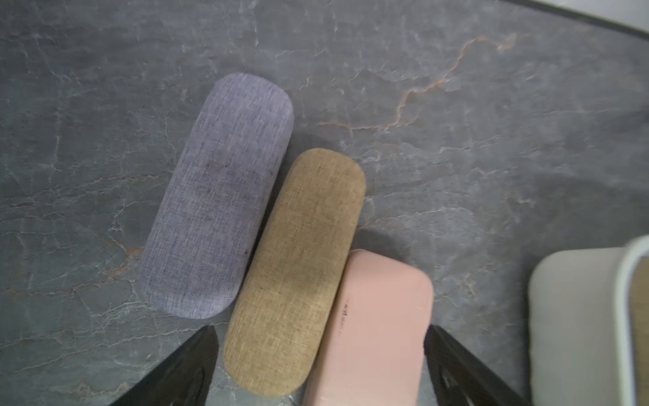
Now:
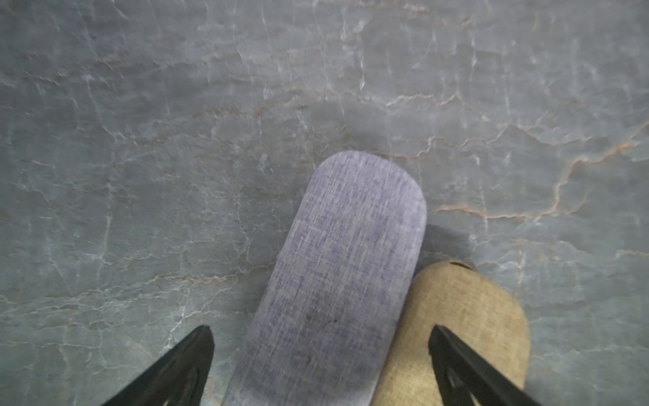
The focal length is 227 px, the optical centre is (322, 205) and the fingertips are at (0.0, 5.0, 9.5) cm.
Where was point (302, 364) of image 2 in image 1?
[204, 193]
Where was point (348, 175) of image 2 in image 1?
[234, 84]
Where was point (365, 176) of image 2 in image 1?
[246, 84]
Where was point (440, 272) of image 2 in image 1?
[308, 151]
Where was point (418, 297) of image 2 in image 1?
[293, 165]
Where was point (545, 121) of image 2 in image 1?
[387, 67]
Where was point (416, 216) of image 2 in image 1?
[282, 108]
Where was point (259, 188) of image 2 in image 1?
[181, 113]
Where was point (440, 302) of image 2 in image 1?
[305, 165]
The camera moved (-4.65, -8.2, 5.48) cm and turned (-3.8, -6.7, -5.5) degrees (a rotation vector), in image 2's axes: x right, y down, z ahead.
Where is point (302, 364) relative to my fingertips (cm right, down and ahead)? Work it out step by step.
Same point in image 1: (204, 193)
Lens distortion: small
Corrected for the turn = (204, 193) rotated by (3.8, 6.7, 5.5) degrees = (237, 169)
Disparity in y = 169 - 364 = -195 px
Pixels from centre = 169 - 205 = -36 px
Depth = (focal length × move down - pixels from centre × move ahead) / disparity = (227 × (-8.2) - (-36) × 5.48) / (-195) = (-1861.4 - (-197.28)) / (-195) = -1664.12 / (-195) = 8.5 cm
Right of the camera ≈ -0.8 cm
Down from the camera ≈ 5.6 cm
Offset = (right, down, depth) - fingertips = (-0.8, 5.6, 8.5) - (0.0, 5.0, 9.5) = (-0.8, 0.6, -1.0) cm
Between the fingers? yes
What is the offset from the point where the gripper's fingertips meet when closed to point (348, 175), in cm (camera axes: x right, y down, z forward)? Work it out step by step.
Same point in image 1: (234, 84)
Lens distortion: small, but non-square pixels can throw off triangulation
Estimated depth ≈ 10.5 cm
Right of the camera = (x - centre x) × depth / focal length = (348 - 322) × 10.5 / 227 = 1.2 cm
Down from the camera = (y - centre y) × depth / focal length = (175 - 205) × 10.5 / 227 = -1.4 cm
Offset = (right, down, depth) - fingertips = (1.2, -1.4, 10.5) - (0.0, 5.0, 9.5) = (1.2, -6.4, 1.0) cm
Between the fingers? no
